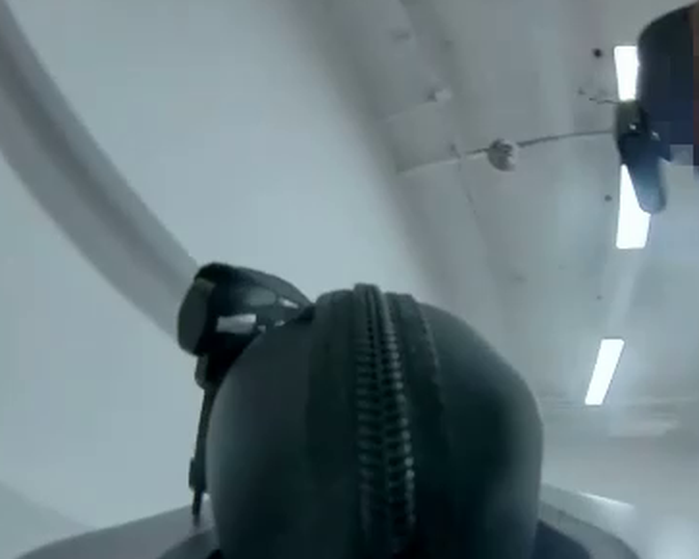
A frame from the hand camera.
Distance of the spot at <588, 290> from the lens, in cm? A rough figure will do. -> 201
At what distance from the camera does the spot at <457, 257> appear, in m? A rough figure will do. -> 2.27
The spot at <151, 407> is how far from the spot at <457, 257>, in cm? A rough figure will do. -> 218
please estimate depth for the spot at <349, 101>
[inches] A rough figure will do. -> 59
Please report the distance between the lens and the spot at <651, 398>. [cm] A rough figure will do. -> 218
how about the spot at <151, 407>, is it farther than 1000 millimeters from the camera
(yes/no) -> no
